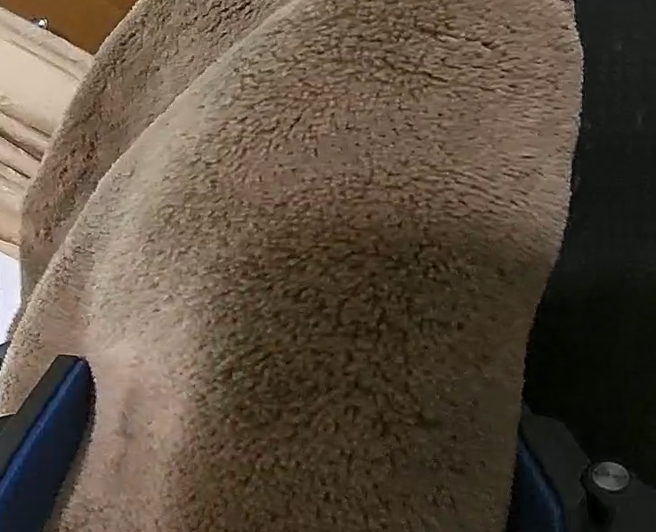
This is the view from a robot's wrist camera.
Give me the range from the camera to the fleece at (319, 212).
0.076 m

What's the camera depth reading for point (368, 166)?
0.077 m

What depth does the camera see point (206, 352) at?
0.079 m

